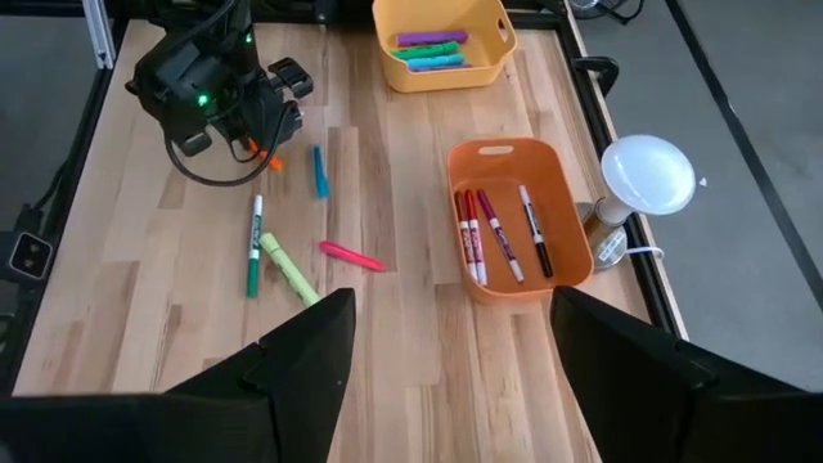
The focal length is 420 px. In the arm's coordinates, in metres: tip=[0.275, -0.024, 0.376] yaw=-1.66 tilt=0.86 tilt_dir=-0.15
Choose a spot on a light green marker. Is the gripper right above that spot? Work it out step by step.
Light green marker: at (270, 245)
Spot straight below the gripper: (406, 421)
Offset right in the picture ≈ -0.170 m
Offset up in the picture ≈ 0.194 m
Picture right, in the arm's axes = (cos(yaw), sin(yaw)) = (cos(-1.66), sin(-1.66)) = (-0.089, -0.996)
Picture up, in the arm's axes = (-sin(yaw), cos(yaw)) = (0.996, -0.089)
Move = offset right * picture right + offset up * picture up = -0.170 * (-0.089, -0.996) + 0.194 * (0.996, -0.089) = (0.208, 0.152) m
New position = tip + move = (0.275, -0.024) + (0.208, 0.152) = (0.483, 0.128) m
Distance to move = sqrt(0.208^2 + 0.152^2) = 0.258 m
Lined up (within 0.02 m)? 0.258 >= 0.02, so no
